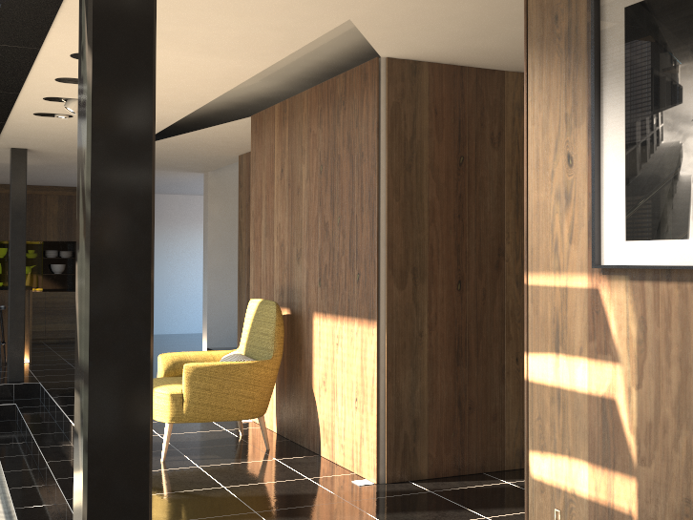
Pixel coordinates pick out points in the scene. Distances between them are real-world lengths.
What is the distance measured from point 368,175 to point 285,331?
5.88 ft

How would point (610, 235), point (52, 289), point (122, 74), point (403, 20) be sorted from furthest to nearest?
point (52, 289) → point (403, 20) → point (610, 235) → point (122, 74)

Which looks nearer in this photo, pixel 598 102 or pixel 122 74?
pixel 122 74

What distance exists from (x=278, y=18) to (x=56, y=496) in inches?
146

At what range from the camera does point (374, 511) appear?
15.6ft

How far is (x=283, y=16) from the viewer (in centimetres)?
446

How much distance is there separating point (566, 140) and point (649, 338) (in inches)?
29.5

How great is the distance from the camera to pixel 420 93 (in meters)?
5.48

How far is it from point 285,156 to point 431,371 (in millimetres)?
2226

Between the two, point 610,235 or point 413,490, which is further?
point 413,490

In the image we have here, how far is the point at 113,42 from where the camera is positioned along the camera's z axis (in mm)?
2166

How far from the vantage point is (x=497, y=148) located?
18.8ft

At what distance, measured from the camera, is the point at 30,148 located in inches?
377

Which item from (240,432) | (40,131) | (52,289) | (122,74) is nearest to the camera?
(122,74)

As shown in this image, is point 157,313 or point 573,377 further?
point 157,313

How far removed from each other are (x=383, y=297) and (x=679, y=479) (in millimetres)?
2961

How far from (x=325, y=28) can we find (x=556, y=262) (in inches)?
90.0

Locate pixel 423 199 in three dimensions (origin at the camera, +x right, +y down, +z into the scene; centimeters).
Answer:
(49, -39, 548)

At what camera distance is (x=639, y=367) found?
2673 mm

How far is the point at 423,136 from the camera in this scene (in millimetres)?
5483

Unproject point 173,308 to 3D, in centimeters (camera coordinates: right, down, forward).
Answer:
(-334, 94, 1619)

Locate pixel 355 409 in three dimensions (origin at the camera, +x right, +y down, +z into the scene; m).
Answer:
(0.06, 0.98, 5.60)

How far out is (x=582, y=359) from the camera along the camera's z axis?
9.50ft
